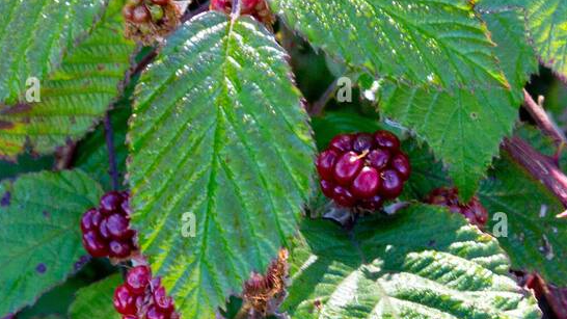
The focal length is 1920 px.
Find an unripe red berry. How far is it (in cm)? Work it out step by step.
Pixel: (362, 169)
Endpoints: (318, 175), (410, 163)
Span in the image = sqrt((410 - 318)**2 + (175 - 163)**2) = 93 px
True span ~ 1.9 cm
Distance from the camera = focal length * true span / span in the image = 1920 * 1.9 / 93 = 39.2 cm
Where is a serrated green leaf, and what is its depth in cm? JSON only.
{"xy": [216, 159], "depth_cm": 36.1}
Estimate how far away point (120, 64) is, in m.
0.41
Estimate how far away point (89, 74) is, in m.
0.41
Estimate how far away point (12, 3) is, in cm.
37.2
